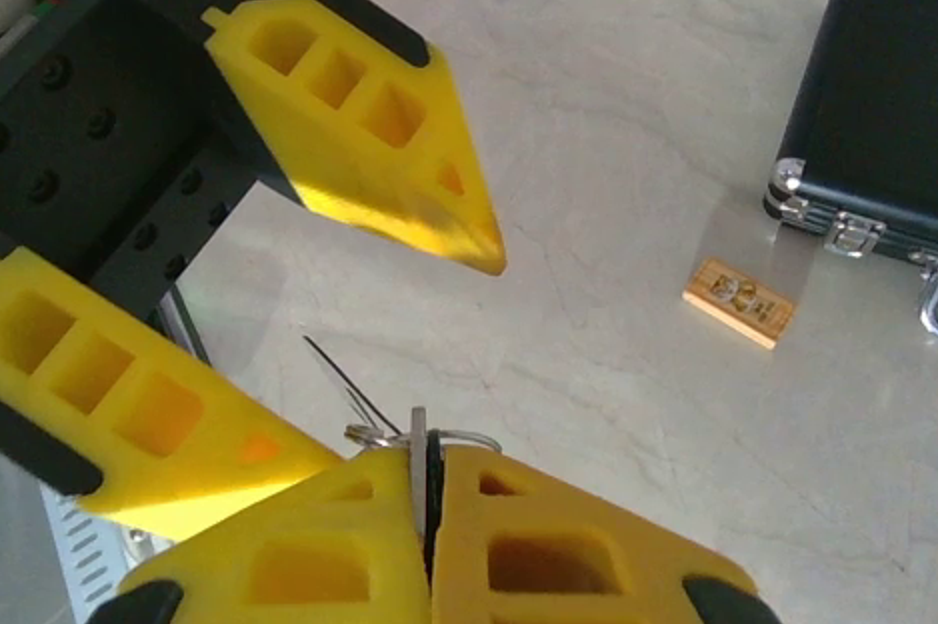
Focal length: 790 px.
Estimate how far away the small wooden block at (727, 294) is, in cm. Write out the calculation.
Real span ≈ 5.8 cm
Edge pixels: (695, 275), (784, 328)
Span in pixels = √((784 − 695)² + (328 − 275)²) = 104 px
Distance = focal length × real span / span in pixels = 790 × 5.8 / 104 = 44.1 cm
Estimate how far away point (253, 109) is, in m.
0.152
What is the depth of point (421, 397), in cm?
49.9
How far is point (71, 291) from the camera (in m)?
0.123
